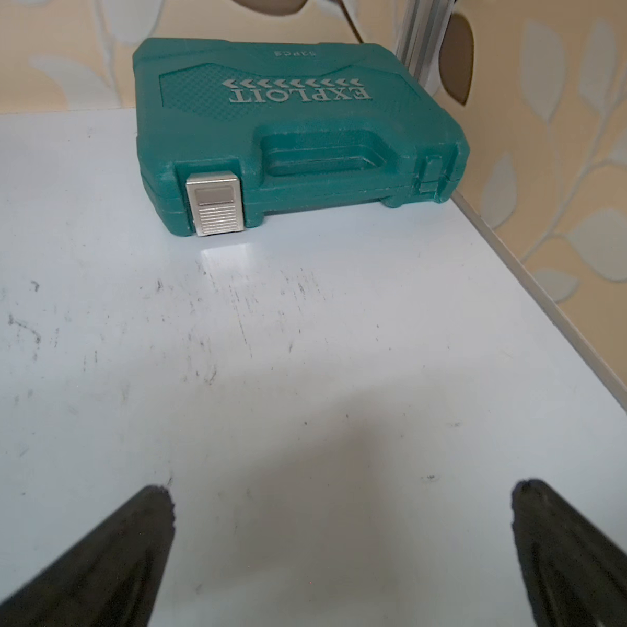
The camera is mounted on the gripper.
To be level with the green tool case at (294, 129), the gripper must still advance twenty-three centimetres.
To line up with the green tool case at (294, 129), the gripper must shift left.
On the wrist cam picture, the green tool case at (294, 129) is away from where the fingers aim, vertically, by eight centimetres up.
